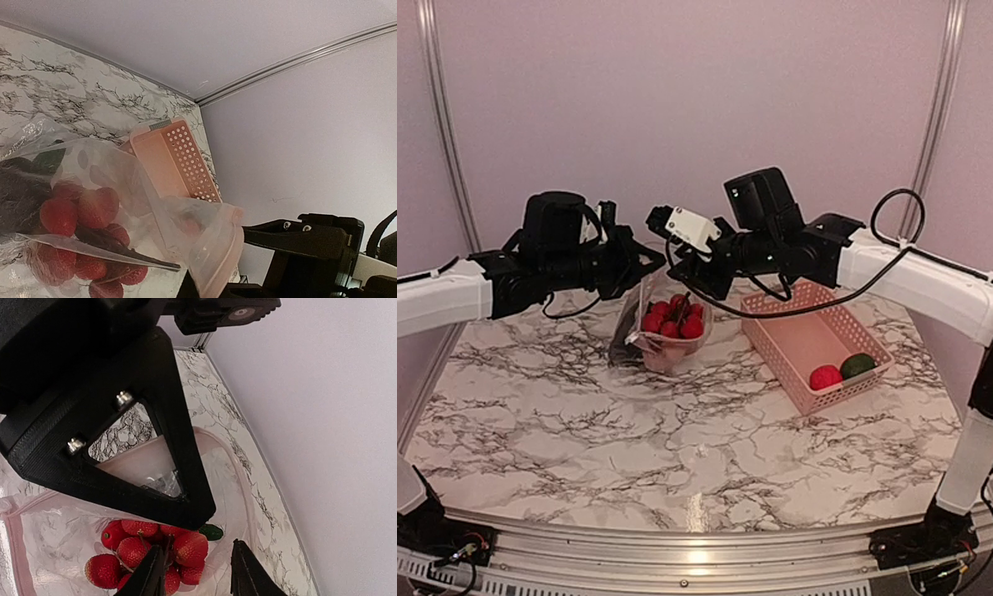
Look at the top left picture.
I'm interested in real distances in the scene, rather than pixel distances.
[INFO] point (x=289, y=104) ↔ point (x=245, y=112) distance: 163 mm
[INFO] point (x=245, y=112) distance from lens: 761 mm
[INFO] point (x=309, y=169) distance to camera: 638 mm
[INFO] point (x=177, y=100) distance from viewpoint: 680 mm
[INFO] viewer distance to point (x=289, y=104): 686 mm
